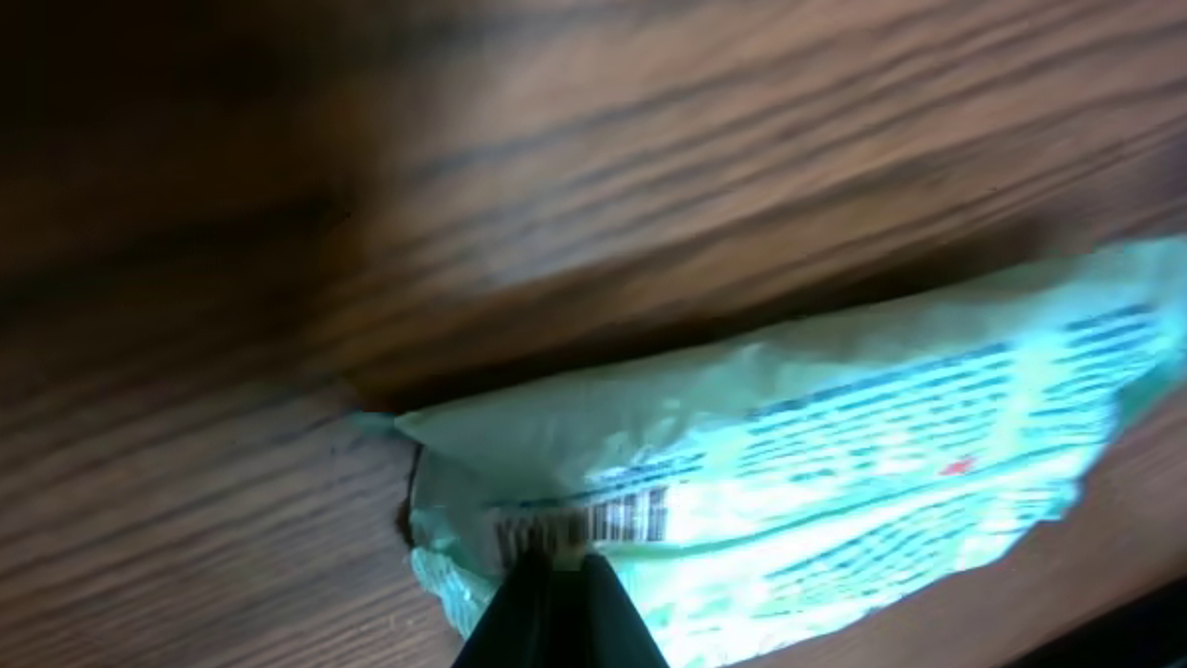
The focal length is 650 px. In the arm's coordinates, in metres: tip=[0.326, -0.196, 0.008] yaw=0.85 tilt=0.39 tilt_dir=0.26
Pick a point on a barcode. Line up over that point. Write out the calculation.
Barcode: at (555, 532)
Spot straight below the gripper: (517, 499)
Offset right in the image ~ 0.001 m
Offset up in the image ~ 0.011 m (measured parallel to the ground, though from here the point appears below the landing spot)
Image right, in the arm's axes = (cos(yaw), sin(yaw)) = (cos(0.85), sin(0.85)) = (0.660, 0.751)
Image up, in the arm's axes = (-sin(yaw), cos(yaw)) = (-0.751, 0.660)
Move = offset right * image right + offset up * image up = 0.001 * (0.660, 0.751) + 0.011 * (-0.751, 0.660) = (-0.008, 0.008) m
New position = tip + move = (0.326, -0.196) + (-0.008, 0.008) = (0.318, -0.188) m
Distance to move = sqrt((-0.008)**2 + 0.008**2) = 0.011 m
Lined up before the move (within 0.02 m)? 0.011 < 0.02, so yes
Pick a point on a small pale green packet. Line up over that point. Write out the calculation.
Small pale green packet: at (805, 464)
Spot straight below the gripper: (517, 499)
Offset right in the image ~ 0.038 m
Offset up in the image ~ 0.016 m
Image right, in the arm's axes = (cos(yaw), sin(yaw)) = (cos(0.85), sin(0.85)) = (0.660, 0.751)
Image up, in the arm's axes = (-sin(yaw), cos(yaw)) = (-0.751, 0.660)
Move = offset right * image right + offset up * image up = 0.038 * (0.660, 0.751) + 0.016 * (-0.751, 0.660) = (0.013, 0.039) m
New position = tip + move = (0.326, -0.196) + (0.013, 0.039) = (0.339, -0.157) m
Distance to move = sqrt(0.013**2 + 0.039**2) = 0.041 m
Lined up before the move (within 0.02 m)? 0.041 >= 0.02, so no
